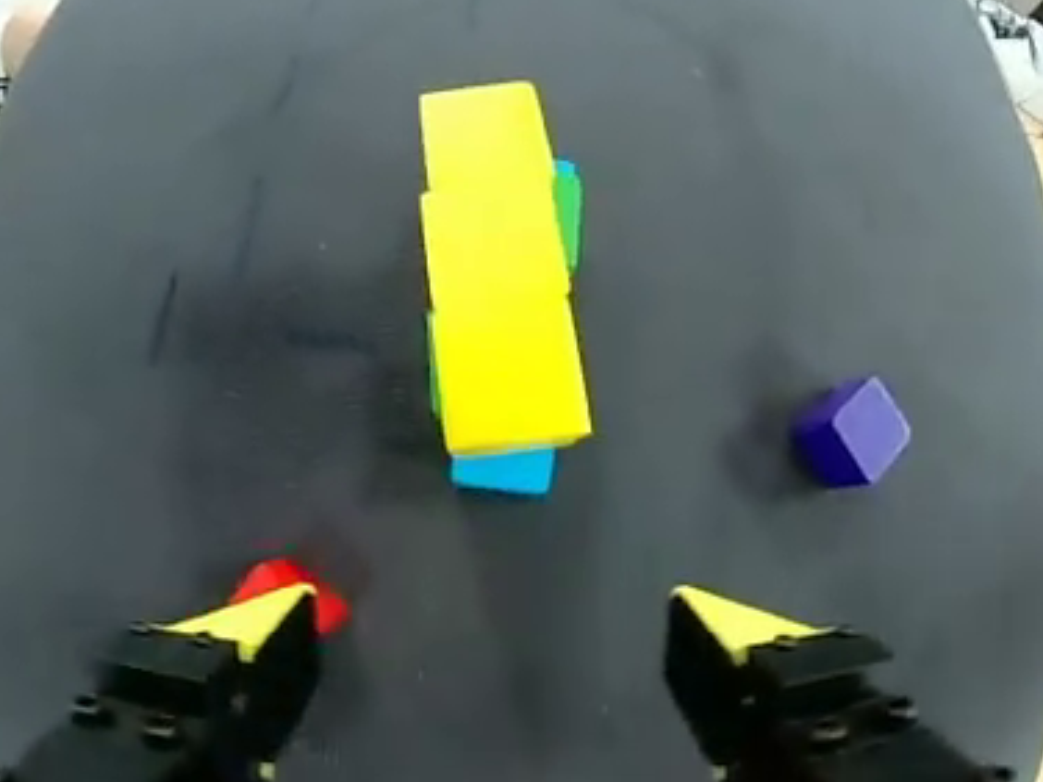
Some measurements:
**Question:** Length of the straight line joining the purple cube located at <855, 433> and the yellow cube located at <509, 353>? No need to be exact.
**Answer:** 14 centimeters

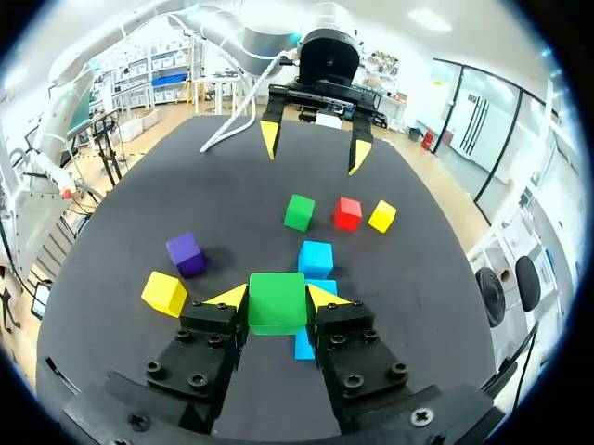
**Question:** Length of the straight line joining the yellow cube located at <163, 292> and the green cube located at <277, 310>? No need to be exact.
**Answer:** 11 centimeters

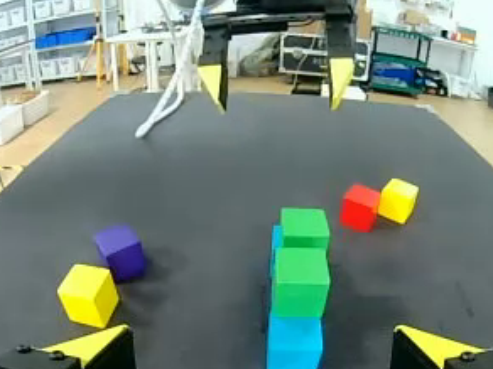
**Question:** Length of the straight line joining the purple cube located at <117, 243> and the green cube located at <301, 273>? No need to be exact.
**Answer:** 14 centimeters

